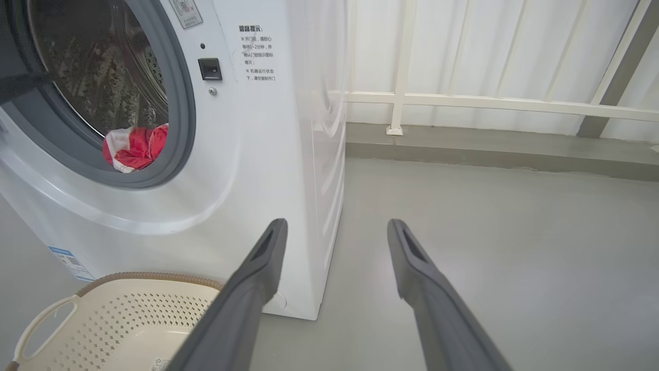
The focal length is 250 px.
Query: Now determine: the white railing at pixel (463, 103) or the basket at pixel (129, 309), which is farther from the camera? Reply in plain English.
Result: The white railing, it's more distant.
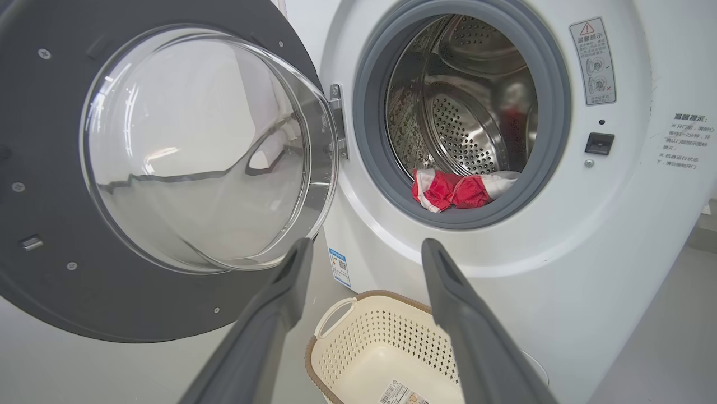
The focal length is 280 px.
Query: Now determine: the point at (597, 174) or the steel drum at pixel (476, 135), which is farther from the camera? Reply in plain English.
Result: The steel drum at pixel (476, 135), it's more distant.
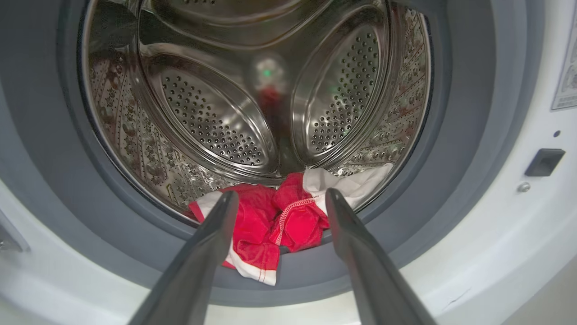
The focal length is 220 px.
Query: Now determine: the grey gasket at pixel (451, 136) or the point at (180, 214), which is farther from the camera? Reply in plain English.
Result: The point at (180, 214), it's more distant.
